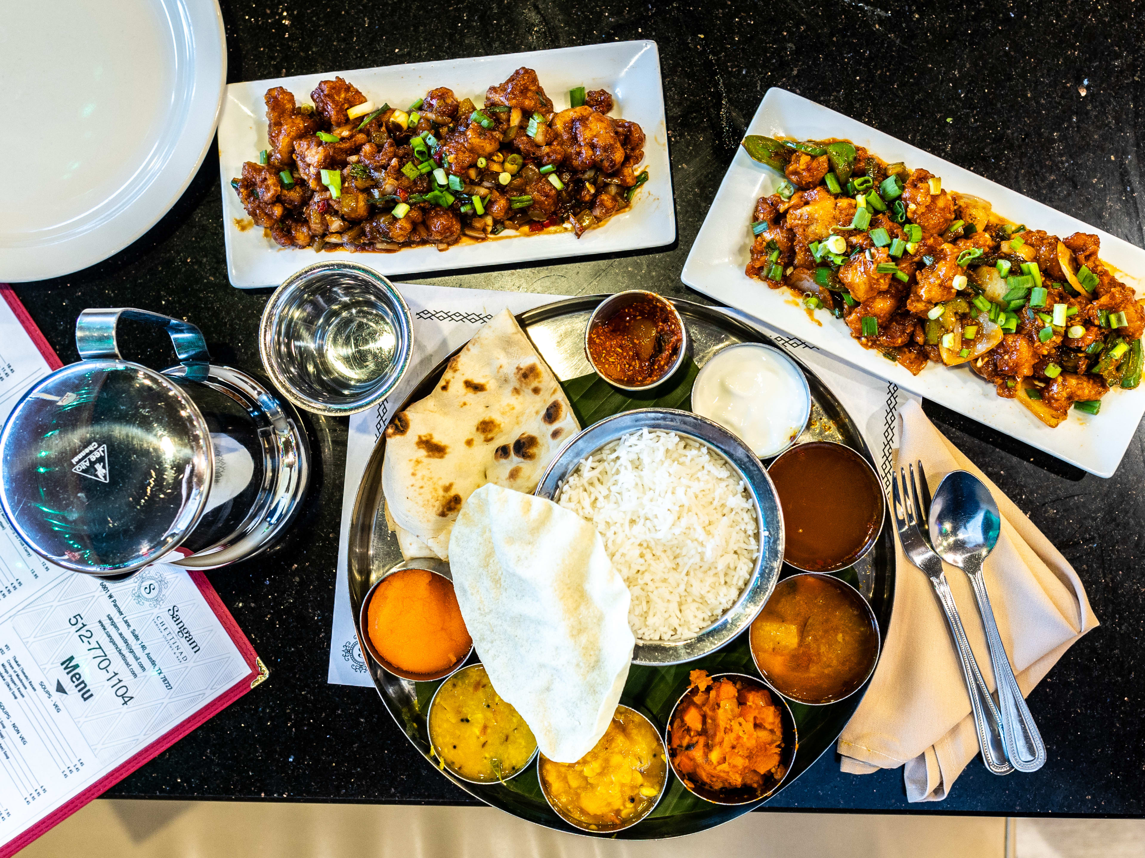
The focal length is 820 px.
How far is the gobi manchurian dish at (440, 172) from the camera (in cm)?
52.3
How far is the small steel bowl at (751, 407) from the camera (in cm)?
49.8
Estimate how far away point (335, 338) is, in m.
0.521
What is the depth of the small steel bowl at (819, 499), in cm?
49.0
